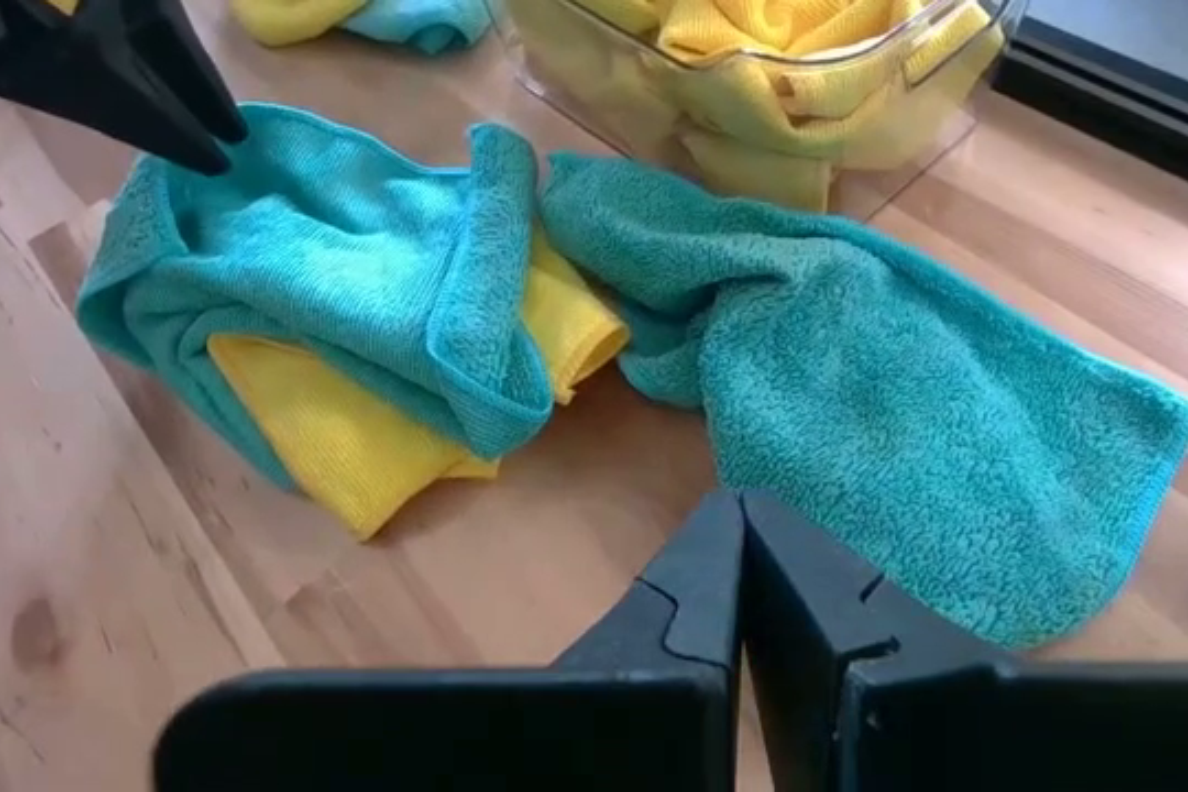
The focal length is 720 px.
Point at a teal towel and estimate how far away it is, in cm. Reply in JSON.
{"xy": [955, 438], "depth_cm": 24.3}
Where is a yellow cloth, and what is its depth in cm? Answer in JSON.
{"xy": [364, 458], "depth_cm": 26.4}
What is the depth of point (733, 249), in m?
0.247
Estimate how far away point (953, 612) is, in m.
0.213
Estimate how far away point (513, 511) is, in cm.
27.2
